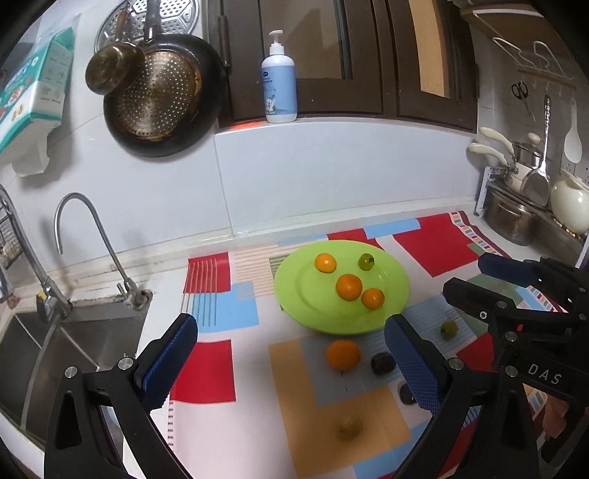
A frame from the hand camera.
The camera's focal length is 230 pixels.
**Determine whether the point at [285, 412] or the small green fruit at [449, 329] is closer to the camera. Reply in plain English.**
In this photo, of the point at [285, 412] and the small green fruit at [449, 329], the one closer to the camera is the point at [285, 412].

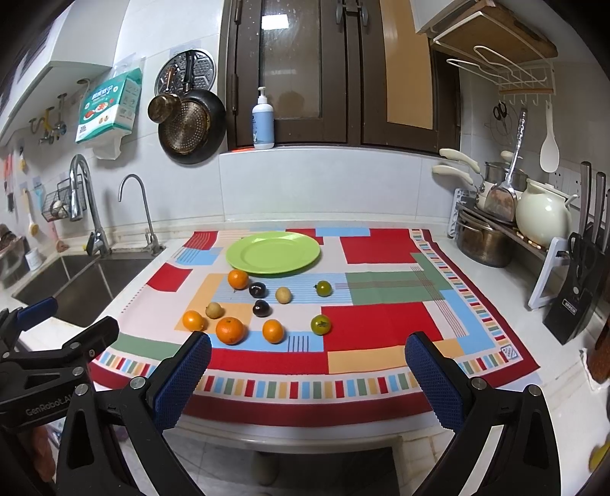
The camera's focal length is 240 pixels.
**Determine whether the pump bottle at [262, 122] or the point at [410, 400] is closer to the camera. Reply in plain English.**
In this photo, of the pump bottle at [262, 122] and the point at [410, 400], the one closer to the camera is the point at [410, 400].

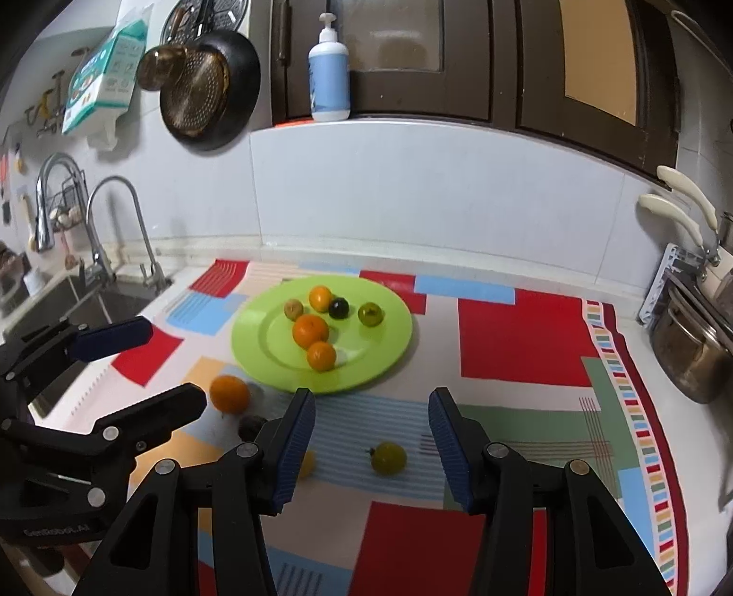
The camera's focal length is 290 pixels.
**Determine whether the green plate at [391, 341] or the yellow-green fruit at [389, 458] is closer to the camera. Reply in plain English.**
In this photo, of the green plate at [391, 341] and the yellow-green fruit at [389, 458], the one closer to the camera is the yellow-green fruit.

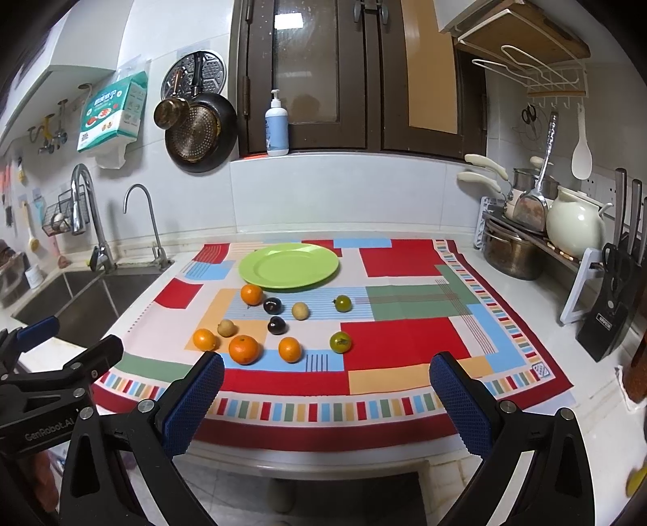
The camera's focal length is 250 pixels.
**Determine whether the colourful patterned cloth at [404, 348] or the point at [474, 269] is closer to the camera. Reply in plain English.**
In this photo, of the colourful patterned cloth at [404, 348] and the point at [474, 269], the one closer to the camera is the colourful patterned cloth at [404, 348].

